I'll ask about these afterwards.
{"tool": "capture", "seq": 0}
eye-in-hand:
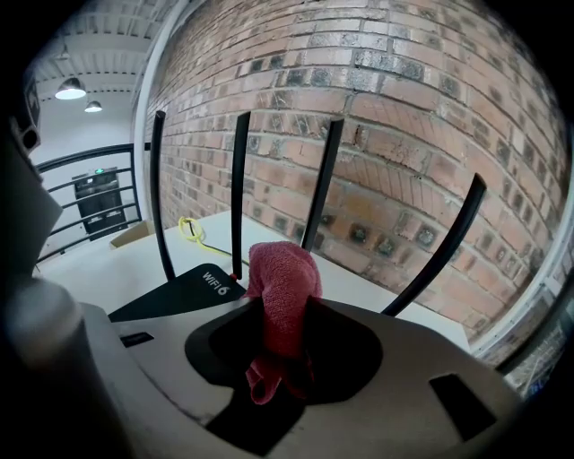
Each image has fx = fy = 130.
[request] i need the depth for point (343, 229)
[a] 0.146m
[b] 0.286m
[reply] b
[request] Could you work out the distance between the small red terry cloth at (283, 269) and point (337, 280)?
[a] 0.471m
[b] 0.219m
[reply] b
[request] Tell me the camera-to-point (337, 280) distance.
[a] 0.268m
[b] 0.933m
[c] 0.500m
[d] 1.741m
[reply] a
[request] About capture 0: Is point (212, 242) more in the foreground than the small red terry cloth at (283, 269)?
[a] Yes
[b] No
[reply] b
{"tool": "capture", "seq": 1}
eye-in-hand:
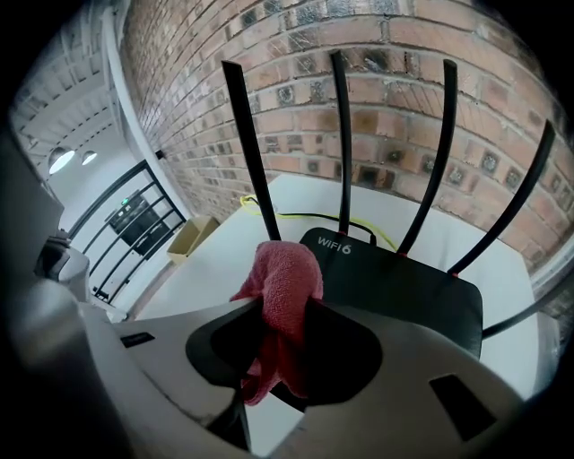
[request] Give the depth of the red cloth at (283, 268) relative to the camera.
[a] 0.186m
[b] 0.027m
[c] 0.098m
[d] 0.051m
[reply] c
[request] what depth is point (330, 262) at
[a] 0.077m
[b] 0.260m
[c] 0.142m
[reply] c
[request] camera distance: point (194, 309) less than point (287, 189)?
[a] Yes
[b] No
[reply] a
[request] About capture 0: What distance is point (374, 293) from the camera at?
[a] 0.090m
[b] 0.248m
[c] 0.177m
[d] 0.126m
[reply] b
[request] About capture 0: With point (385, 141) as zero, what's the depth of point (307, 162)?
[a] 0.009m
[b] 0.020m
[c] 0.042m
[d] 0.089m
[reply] d
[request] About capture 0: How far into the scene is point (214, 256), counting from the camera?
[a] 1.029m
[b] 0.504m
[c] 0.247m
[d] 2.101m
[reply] c
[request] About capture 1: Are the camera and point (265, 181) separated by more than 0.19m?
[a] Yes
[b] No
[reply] b
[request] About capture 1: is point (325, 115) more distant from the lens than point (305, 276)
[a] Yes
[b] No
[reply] a
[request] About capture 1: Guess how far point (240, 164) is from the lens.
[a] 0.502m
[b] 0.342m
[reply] a
